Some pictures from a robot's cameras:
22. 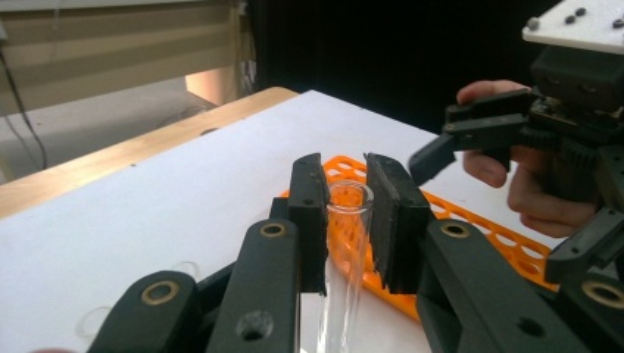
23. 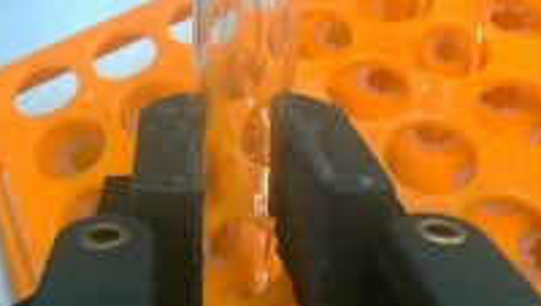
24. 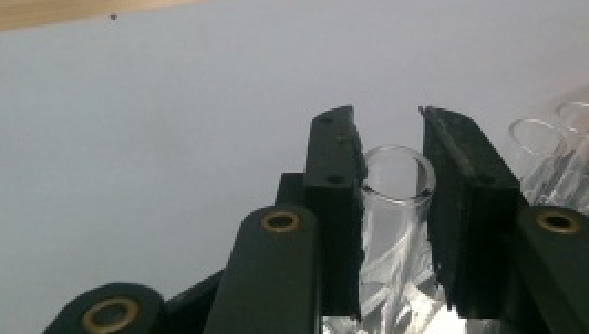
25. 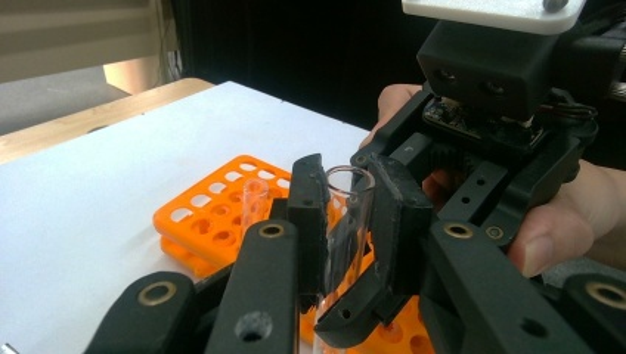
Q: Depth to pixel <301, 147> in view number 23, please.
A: 0.088 metres
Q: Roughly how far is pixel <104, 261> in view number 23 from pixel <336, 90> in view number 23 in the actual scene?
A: 0.087 metres
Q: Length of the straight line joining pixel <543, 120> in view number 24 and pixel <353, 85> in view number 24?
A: 0.126 metres
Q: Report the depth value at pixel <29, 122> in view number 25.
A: 1.610 metres
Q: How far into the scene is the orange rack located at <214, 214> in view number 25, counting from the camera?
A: 0.273 metres
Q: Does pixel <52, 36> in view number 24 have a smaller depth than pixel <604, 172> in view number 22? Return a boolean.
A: false
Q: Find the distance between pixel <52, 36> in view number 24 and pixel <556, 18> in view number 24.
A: 0.394 metres
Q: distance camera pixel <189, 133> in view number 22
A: 0.547 metres
